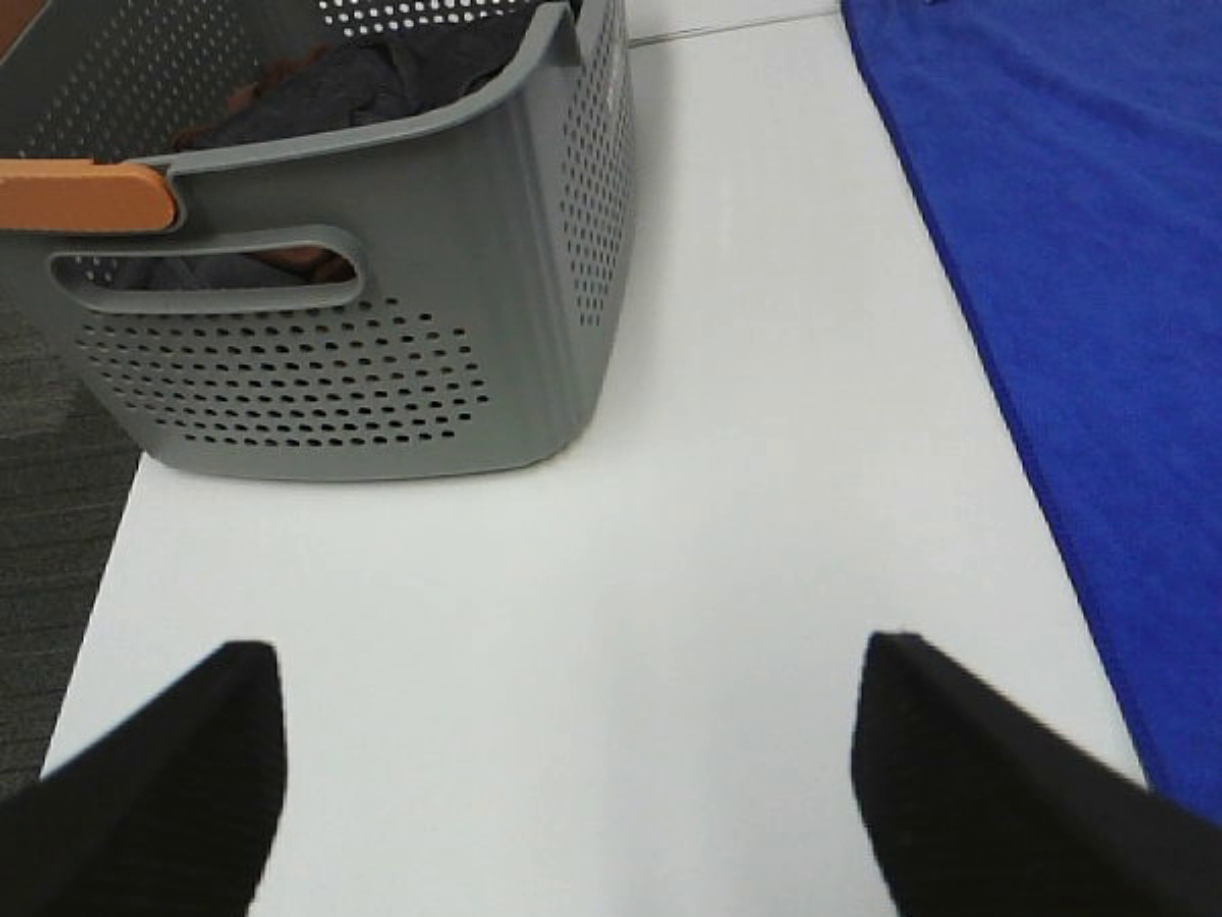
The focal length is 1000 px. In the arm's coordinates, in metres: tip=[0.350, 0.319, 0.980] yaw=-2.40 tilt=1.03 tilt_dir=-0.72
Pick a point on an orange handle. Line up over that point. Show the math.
Orange handle: at (45, 192)
Spot straight below the gripper: below the image
Offset right in the image ≈ -0.183 m
Offset up in the image ≈ 0.218 m
Image right, in the arm's axes = (cos(yaw), sin(yaw)) = (cos(-2.40), sin(-2.40)) = (-0.737, -0.675)
Image up, in the arm's axes = (-sin(yaw), cos(yaw)) = (0.675, -0.737)
Move = offset right * image right + offset up * image up = -0.183 * (-0.737, -0.675) + 0.218 * (0.675, -0.737) = (0.282, -0.037) m
Target = tip + move = (0.350, 0.319) + (0.282, -0.037) = (0.632, 0.282) m
Length of the move = sqrt(0.282^2 + (-0.037)^2) = 0.284 m
Lined up to begin with (within 0.02 m)? 0.284 >= 0.02, so no
